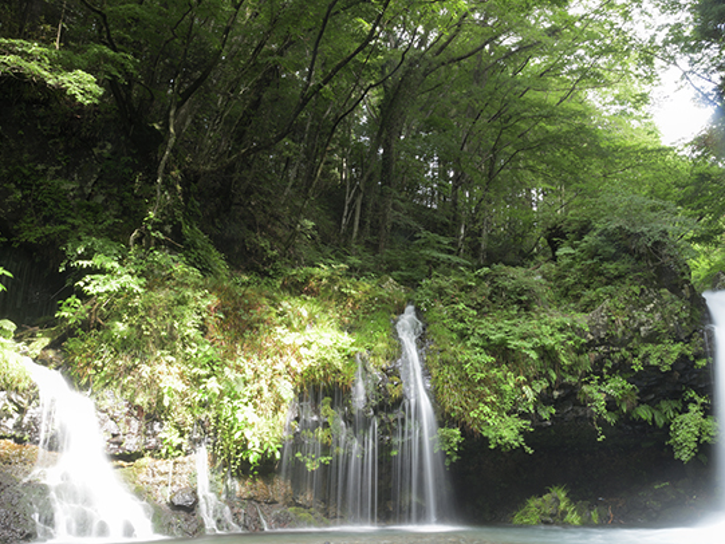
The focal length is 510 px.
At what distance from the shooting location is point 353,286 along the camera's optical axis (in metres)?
10.3

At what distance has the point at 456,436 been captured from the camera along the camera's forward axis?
8208 mm

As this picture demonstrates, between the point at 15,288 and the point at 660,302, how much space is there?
12159mm

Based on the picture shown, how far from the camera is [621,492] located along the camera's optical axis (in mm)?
10000

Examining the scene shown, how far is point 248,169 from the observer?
13482mm

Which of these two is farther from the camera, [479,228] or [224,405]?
[479,228]

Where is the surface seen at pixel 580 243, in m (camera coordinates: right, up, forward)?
(5.10, 0.67, 11.57)

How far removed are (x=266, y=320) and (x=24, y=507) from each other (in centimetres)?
383

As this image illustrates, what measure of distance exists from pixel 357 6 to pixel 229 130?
403 cm

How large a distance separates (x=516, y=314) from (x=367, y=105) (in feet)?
35.5

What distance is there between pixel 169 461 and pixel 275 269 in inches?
207

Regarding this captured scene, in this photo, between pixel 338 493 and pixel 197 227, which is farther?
pixel 197 227

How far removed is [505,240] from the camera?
684 inches

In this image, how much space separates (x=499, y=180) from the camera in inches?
628

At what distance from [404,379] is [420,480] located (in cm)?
173

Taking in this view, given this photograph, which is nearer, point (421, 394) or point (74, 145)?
point (421, 394)

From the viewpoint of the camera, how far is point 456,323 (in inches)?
376

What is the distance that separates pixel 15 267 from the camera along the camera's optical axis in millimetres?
9559

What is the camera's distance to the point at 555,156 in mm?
14922

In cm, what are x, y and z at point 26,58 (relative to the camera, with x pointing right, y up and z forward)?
(-538, 342, 863)

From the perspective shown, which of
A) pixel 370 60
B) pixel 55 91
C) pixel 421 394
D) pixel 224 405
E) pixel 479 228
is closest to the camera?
pixel 224 405

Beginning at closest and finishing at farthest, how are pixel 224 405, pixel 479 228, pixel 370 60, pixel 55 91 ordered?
1. pixel 224 405
2. pixel 55 91
3. pixel 370 60
4. pixel 479 228

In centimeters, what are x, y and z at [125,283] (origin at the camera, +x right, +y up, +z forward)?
(-350, -18, 779)
